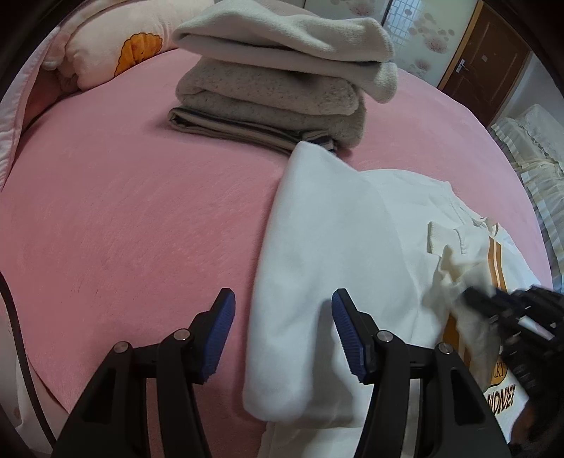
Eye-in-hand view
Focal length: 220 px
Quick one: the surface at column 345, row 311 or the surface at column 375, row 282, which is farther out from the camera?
surface at column 375, row 282

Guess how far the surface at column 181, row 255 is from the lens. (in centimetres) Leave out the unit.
14.5

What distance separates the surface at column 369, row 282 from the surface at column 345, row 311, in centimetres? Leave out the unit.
5.8

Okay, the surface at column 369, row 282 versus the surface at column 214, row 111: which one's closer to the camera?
surface at column 369, row 282

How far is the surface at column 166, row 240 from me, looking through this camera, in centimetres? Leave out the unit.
14.9

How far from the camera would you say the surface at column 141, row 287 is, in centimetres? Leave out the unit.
12.8

